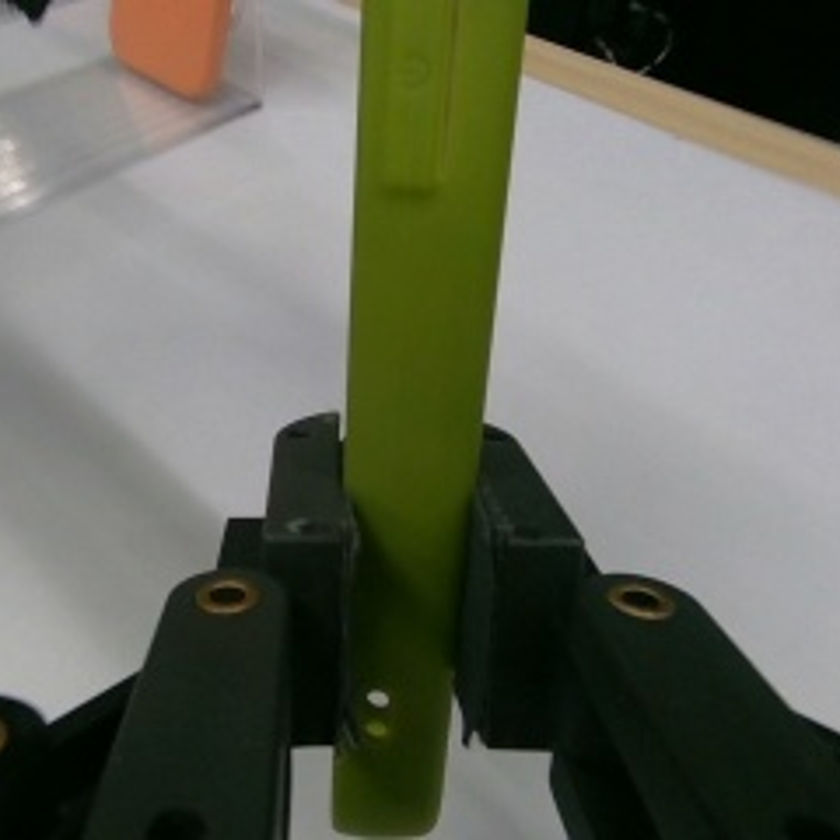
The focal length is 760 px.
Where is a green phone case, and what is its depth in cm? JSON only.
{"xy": [442, 43], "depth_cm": 6.5}
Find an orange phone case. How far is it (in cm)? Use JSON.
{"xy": [187, 47], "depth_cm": 35.7}
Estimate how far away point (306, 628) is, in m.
0.073
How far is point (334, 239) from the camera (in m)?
0.296
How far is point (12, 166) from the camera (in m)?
0.329
